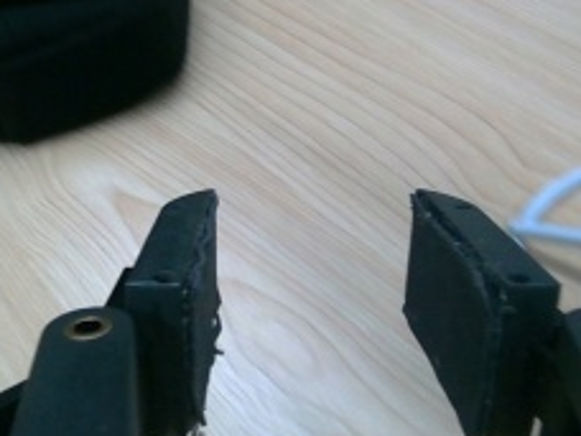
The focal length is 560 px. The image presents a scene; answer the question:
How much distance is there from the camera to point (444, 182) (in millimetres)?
214

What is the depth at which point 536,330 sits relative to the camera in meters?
0.074

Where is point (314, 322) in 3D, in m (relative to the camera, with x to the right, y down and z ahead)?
(0.008, 0.033, 0.178)

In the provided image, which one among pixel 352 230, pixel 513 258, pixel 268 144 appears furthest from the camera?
pixel 268 144

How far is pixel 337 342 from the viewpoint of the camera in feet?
0.572

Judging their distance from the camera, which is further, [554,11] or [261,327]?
[554,11]

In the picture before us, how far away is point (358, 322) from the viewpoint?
7.02 inches

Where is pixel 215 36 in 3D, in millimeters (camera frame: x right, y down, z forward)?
(-38, -91, 274)

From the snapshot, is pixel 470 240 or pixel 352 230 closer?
pixel 470 240

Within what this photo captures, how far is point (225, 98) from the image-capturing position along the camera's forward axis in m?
0.245

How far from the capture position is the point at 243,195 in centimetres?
21.0

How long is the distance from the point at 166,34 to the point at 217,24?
0.058 metres

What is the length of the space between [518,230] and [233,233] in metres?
0.098

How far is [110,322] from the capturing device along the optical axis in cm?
6.9

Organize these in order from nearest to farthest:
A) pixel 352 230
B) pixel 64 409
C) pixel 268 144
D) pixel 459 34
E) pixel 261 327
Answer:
pixel 64 409
pixel 261 327
pixel 352 230
pixel 268 144
pixel 459 34

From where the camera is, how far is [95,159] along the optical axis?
0.730ft

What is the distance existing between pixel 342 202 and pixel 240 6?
5.59 inches

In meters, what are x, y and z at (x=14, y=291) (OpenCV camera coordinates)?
(-0.094, 0.025, 0.185)

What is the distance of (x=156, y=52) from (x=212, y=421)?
150mm

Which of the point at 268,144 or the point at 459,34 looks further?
the point at 459,34

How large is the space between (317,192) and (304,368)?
6.9 cm

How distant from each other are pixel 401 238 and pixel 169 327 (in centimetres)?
13.7

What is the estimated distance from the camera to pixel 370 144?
22.6 cm
